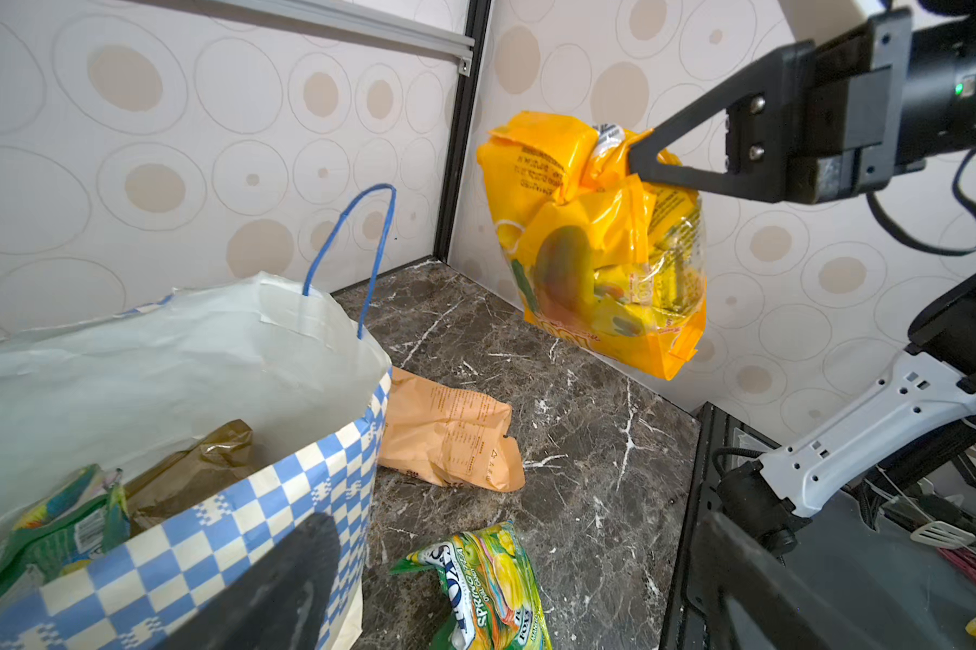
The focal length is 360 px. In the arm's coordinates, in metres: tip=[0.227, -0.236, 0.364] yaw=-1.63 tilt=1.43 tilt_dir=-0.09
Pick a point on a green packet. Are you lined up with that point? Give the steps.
Green packet: at (489, 585)
Where the gripper would land if it went straight down: below the picture
Offset right in the picture ≈ 0.051 m
Offset up in the picture ≈ 0.106 m
Picture right, in the arm's axes = (cos(yaw), sin(yaw)) = (cos(-1.63), sin(-1.63)) = (-0.059, -0.998)
Picture up, in the arm's axes = (-sin(yaw), cos(yaw)) = (0.998, -0.059)
Move = offset right × picture right + offset up × picture up = 0.051 × (-0.059, -0.998) + 0.106 × (0.998, -0.059) = (0.103, -0.057) m
Target = tip + move = (0.227, -0.236) + (0.103, -0.057) = (0.330, -0.293) m
Length of the move = √(0.103² + (-0.057)²) = 0.118 m
Lined up (within 0.02 m)? 0.118 ≥ 0.02, so no
